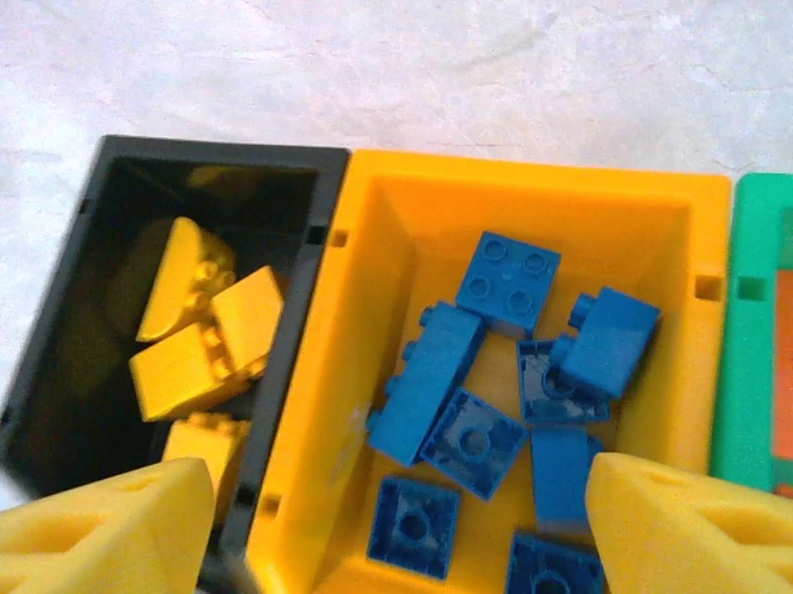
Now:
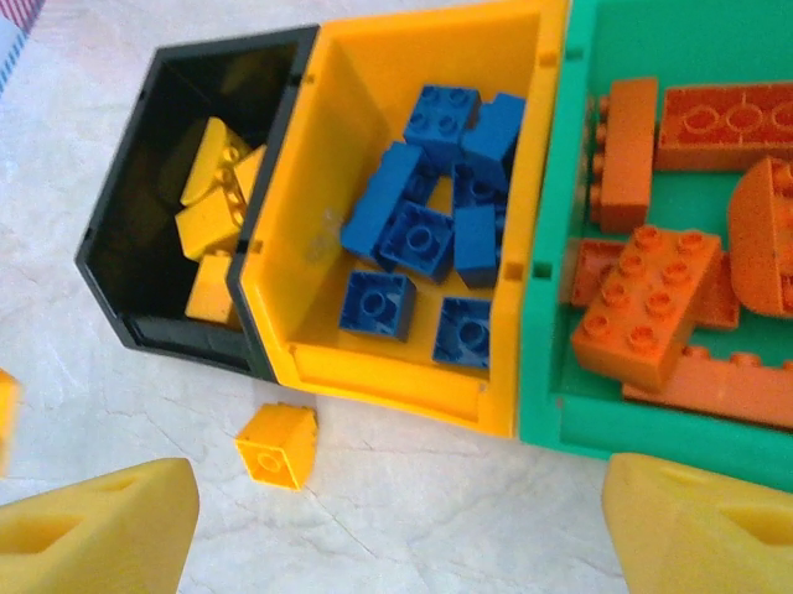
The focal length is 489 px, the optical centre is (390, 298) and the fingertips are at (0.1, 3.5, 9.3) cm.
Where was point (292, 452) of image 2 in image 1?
out of view
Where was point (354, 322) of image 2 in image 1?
[388, 553]
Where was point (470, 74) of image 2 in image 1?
[555, 235]
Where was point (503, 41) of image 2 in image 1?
[619, 215]
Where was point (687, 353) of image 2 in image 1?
out of view
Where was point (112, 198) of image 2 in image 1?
[42, 358]
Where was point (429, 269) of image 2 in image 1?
[489, 493]
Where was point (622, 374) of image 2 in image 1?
out of view
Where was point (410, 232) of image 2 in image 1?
[461, 429]
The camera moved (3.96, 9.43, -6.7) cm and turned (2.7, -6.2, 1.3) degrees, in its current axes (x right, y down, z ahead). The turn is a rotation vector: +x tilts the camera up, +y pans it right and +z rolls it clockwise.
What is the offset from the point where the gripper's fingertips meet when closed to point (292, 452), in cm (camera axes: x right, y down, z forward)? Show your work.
In image 1: out of view, so can't triangulate
Estimated depth ≈ 24.5 cm
Right of the camera = (x − centre x) × depth ÷ focal length = (292 − 390) × 24.5 ÷ 489 = -4.9 cm
Down from the camera = (y − centre y) × depth ÷ focal length = (452 − 298) × 24.5 ÷ 489 = 7.7 cm
Offset = (right, down, depth) − fingertips = (-4.9, 7.7, 24.5) − (0.1, 3.5, 9.3) = (-5.0, 4.2, 15.2) cm
Would closing now pinch that exact spot? no
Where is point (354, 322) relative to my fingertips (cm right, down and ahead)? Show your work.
In image 1: (388, 553)
Lens distortion: small
Without the rotation = (388, 553) rotated by (-2.7, 6.2, -1.3) degrees = (448, 584)
Disparity in y = 584 − 322 = 262 px
Pixels from centre = 584 − 298 = 286 px
Depth = (focal length × move down − pixels from centre × move ahead) ÷ disparity = (489 × 9.43 − 286 × (-6.7)) ÷ 262 = (4611.27 − (-1916.2)) ÷ 262 = 6527.47 ÷ 262 = 24.9 cm
Right of the camera = (x − centre x) × depth ÷ focal length = (354 − 390) × 24.9 ÷ 489 = -1.8 cm
Down from the camera = (y − centre y) × depth ÷ focal length = (322 − 298) × 24.9 ÷ 489 = 1.2 cm
Offset = (right, down, depth) − fingertips = (-1.8, 1.2, 24.9) − (0.1, 3.5, 9.3) = (-1.9, -2.3, 15.6) cm
Would closing now pinch that exact spot? no
